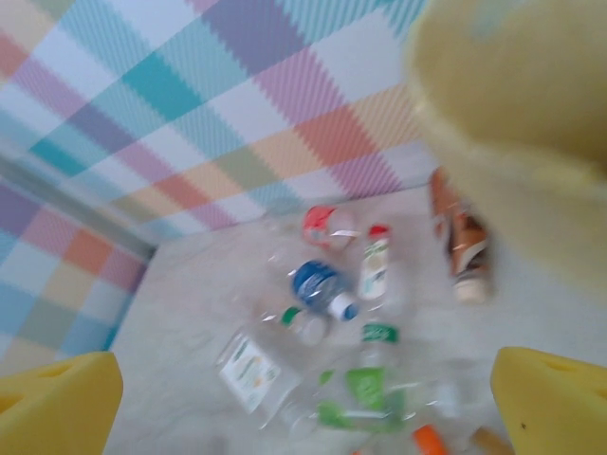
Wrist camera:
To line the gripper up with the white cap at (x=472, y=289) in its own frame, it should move 17.9 centimeters right and 15.6 centimeters down.
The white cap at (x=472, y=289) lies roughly 34.7 centimeters from the fingertips.
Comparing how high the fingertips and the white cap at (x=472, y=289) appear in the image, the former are lower.
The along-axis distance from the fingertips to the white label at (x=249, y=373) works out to 27.4 centimeters.
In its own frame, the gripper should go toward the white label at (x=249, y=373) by 6.5 centimeters left and 30.2 centimeters down.
